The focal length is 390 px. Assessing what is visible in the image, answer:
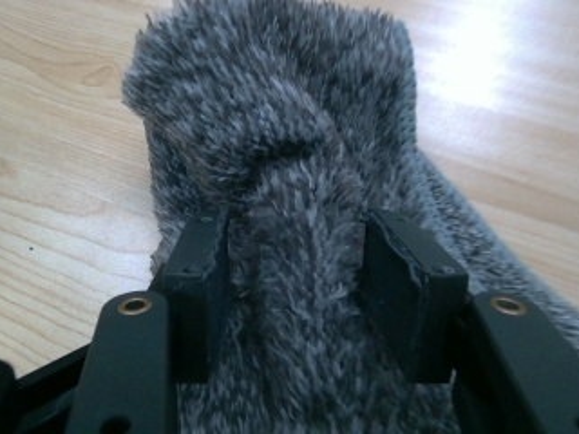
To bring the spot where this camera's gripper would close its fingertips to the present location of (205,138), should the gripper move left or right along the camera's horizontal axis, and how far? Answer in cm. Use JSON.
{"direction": "left", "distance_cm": 2.2}

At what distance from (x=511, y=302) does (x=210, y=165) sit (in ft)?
0.221

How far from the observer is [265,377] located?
0.086 metres

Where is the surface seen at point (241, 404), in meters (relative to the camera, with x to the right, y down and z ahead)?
(-0.011, 0.041, 0.086)

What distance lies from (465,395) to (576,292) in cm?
8.7

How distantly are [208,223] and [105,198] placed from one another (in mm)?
76

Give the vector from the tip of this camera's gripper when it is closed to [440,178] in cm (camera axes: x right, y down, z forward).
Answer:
(5.2, -2.0, 3.0)

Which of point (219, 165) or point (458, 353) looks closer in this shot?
point (458, 353)

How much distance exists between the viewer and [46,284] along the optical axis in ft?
0.418

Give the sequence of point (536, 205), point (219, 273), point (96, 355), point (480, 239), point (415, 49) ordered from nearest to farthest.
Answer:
point (96, 355) < point (219, 273) < point (480, 239) < point (536, 205) < point (415, 49)

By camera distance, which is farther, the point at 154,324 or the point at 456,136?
the point at 456,136

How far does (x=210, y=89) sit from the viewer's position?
0.092 m

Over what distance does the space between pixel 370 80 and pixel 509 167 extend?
81 millimetres

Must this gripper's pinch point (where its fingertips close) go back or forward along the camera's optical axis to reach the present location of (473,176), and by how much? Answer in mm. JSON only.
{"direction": "forward", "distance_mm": 38}

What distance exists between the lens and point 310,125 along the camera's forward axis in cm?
9.2

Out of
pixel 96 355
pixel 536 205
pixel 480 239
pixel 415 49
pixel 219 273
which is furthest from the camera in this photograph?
pixel 415 49

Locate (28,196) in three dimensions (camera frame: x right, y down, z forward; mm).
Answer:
(-100, -8, 144)

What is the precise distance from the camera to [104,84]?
174mm

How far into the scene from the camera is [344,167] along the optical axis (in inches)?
3.81

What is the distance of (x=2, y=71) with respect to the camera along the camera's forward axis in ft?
0.587

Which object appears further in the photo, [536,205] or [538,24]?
[538,24]

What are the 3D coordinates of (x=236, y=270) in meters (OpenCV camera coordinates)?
(-0.013, 0.013, 0.092)

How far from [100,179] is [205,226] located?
84 mm

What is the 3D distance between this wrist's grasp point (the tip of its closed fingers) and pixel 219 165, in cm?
3.3

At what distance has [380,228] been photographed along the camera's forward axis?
0.087 metres

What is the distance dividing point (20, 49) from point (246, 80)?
0.539ft

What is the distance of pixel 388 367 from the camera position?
3.39 inches
